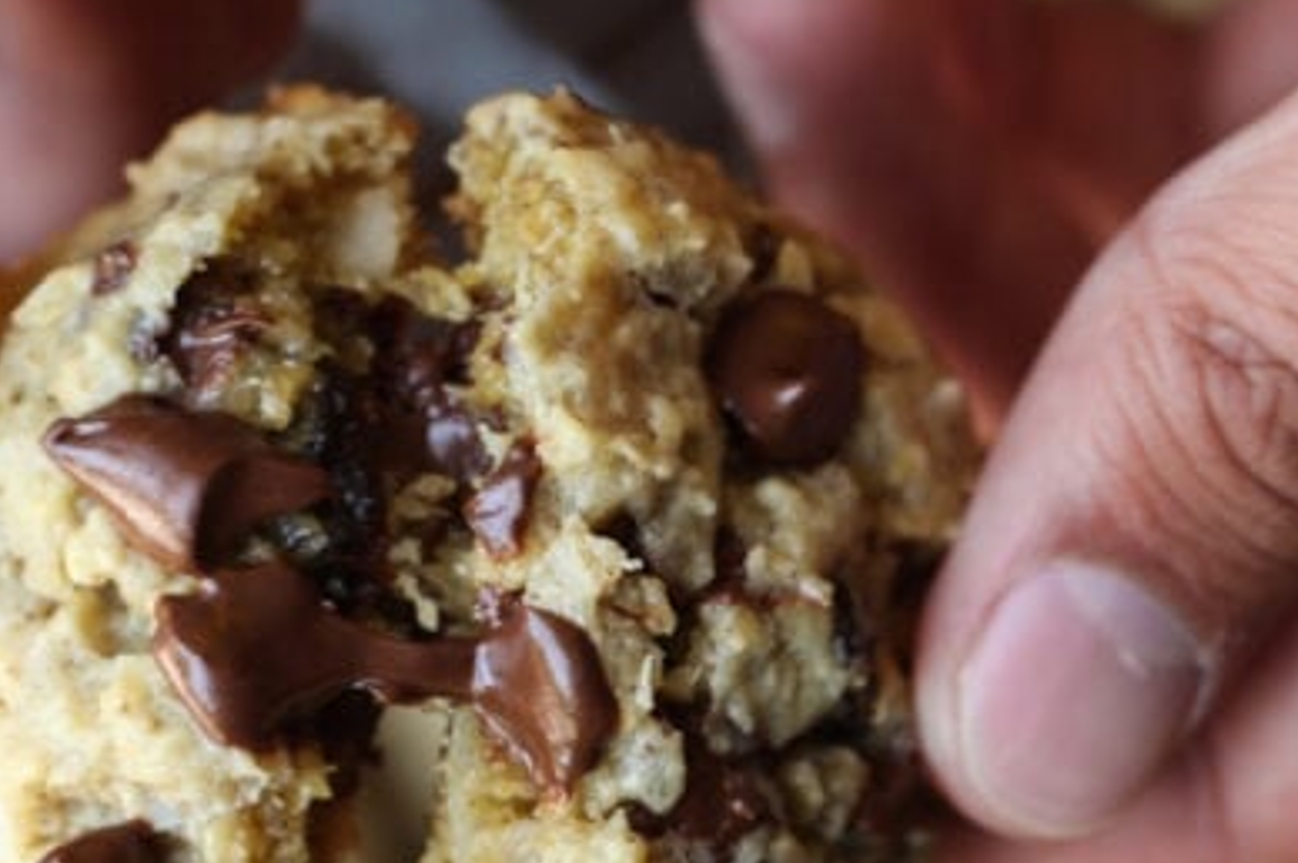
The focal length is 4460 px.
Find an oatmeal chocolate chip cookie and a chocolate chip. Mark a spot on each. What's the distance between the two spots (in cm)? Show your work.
Oatmeal chocolate chip cookie: at (449, 560), depth ≈ 24.8 cm
Chocolate chip: at (182, 476), depth ≈ 23.7 cm
Gap across the image ≈ 1.5 cm
Depth gap = 24.8 - 23.7 = 1.1 cm
Straight-line distance = √(gap across the image² + depth gap²) = √(1.5² + 1.1²) = 1.9 cm
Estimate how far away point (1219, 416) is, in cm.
25.1
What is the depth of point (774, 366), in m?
0.25
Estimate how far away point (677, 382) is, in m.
0.25
